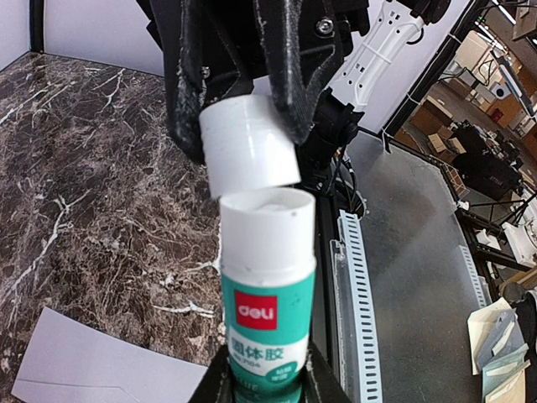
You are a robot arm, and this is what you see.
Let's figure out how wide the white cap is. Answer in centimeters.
2.0 centimeters.

